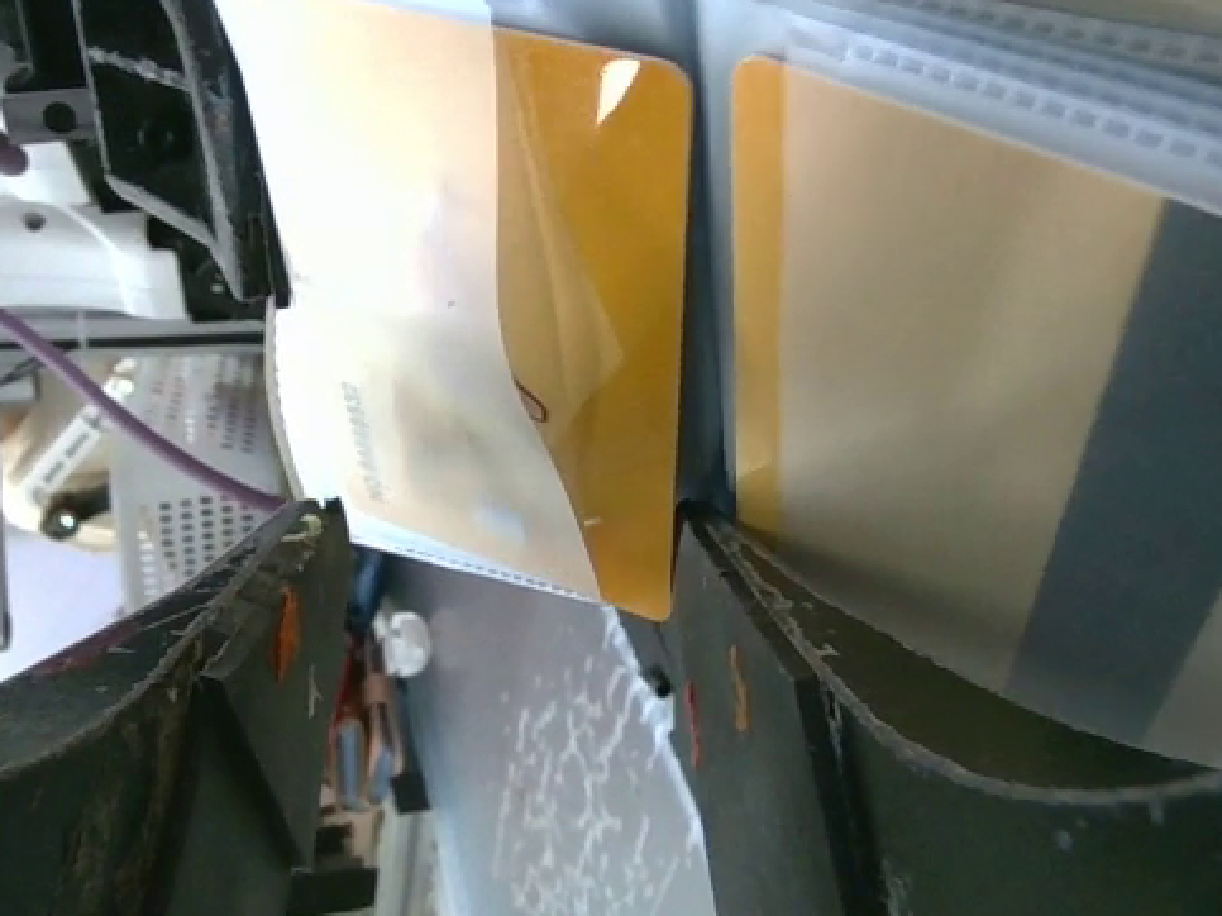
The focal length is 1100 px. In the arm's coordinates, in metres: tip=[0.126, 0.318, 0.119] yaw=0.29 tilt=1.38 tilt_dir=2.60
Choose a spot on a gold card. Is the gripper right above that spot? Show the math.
Gold card: at (595, 266)
Spot straight below the gripper: (500, 527)
Error right in the image ≈ 0.031 m
Error up in the image ≈ 0.034 m
Image right, in the arm's axes = (cos(yaw), sin(yaw)) = (cos(0.29), sin(0.29)) = (0.958, 0.286)
Image up, in the arm's axes = (-sin(yaw), cos(yaw)) = (-0.286, 0.958)
Move = error right × image right + error up × image up = 0.031 × (0.958, 0.286) + 0.034 × (-0.286, 0.958) = (0.020, 0.041) m
Goal = tip + move = (0.126, 0.318) + (0.020, 0.041) = (0.146, 0.359) m
Distance to move = √(0.020² + 0.041²) = 0.046 m
Lined up (within 0.02 m)? 0.046 ≥ 0.02, so no
